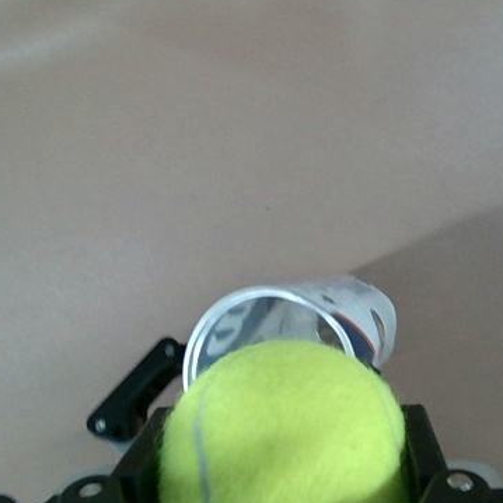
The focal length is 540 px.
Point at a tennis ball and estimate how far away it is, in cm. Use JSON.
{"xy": [280, 453], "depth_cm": 11.9}
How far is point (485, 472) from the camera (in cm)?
41.1
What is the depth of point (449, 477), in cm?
11.3
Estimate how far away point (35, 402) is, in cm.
47.0
